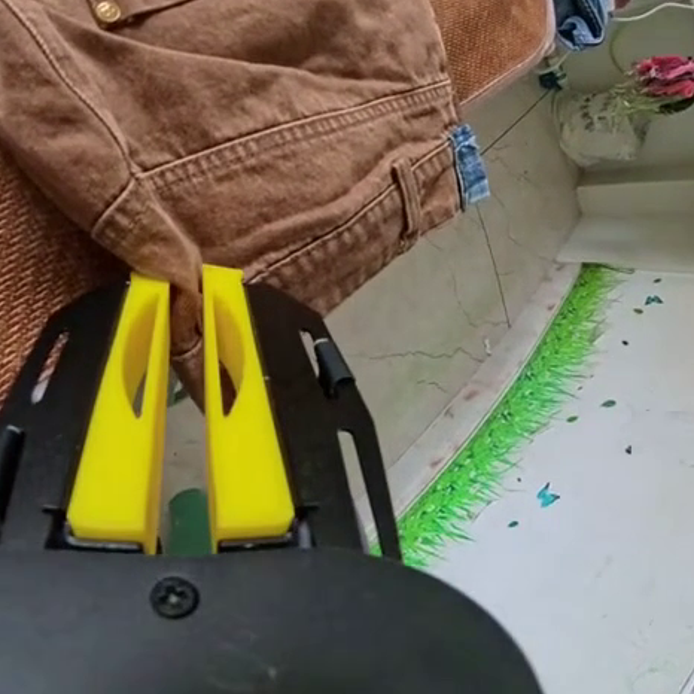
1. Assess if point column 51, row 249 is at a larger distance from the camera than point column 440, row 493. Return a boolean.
False
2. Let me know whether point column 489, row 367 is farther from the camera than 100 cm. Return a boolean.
True
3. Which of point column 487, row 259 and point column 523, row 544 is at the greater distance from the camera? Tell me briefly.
It would be point column 487, row 259.
